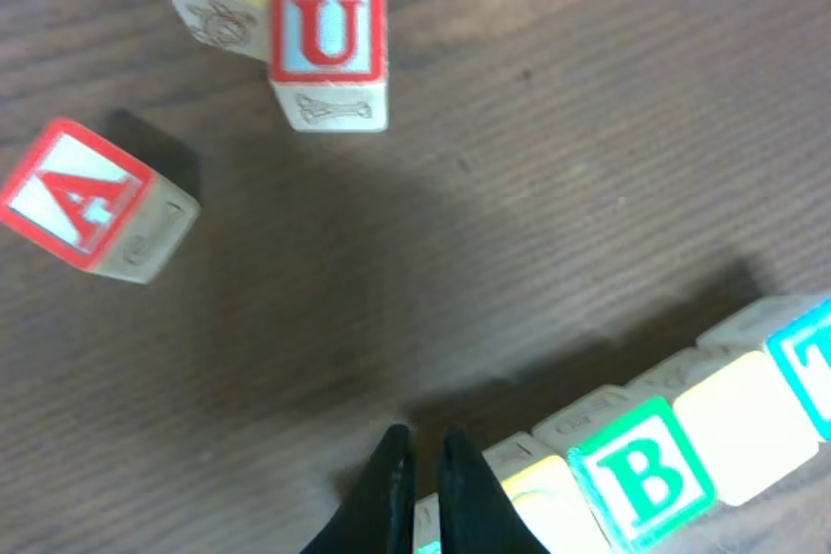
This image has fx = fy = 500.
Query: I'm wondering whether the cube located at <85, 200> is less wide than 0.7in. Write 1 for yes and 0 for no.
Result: 0
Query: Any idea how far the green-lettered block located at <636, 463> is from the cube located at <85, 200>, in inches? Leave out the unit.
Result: 5.9
